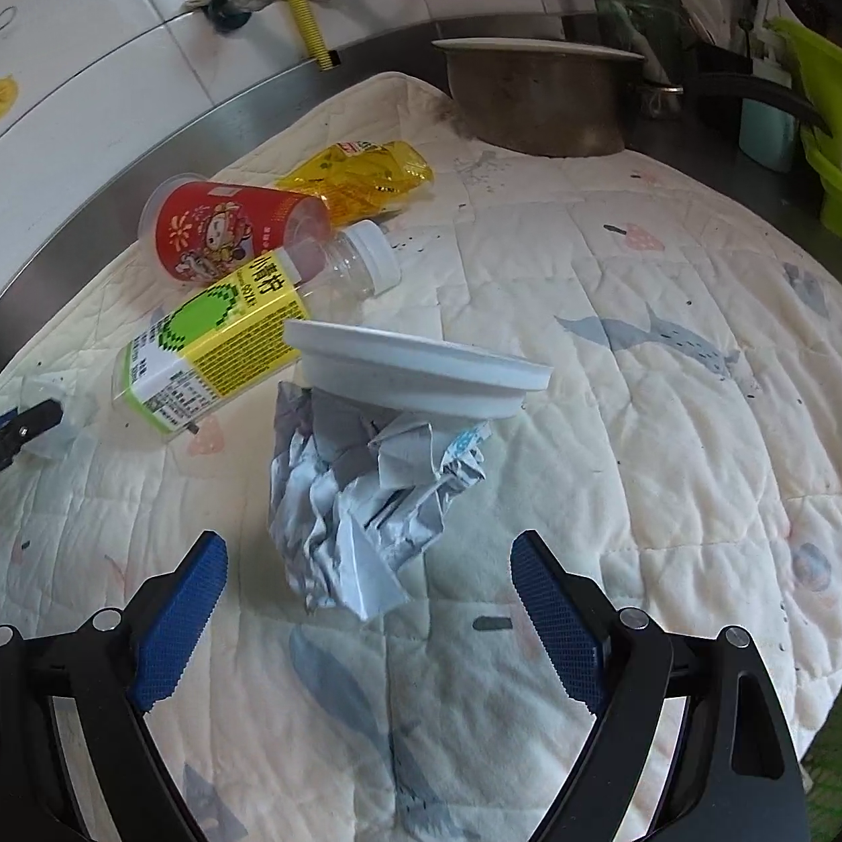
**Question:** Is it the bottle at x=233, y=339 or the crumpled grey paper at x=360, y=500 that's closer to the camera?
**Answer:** I'd say the crumpled grey paper.

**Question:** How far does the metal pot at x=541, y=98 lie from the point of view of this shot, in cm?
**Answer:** Estimated at 21.1 centimetres.

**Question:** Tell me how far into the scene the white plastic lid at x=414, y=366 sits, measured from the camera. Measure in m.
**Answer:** 0.101 metres.

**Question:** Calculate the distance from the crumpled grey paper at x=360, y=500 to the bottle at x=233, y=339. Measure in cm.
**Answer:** ~11.1 centimetres

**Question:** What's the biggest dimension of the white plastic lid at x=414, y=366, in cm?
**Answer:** Around 6.7 centimetres, longest side.

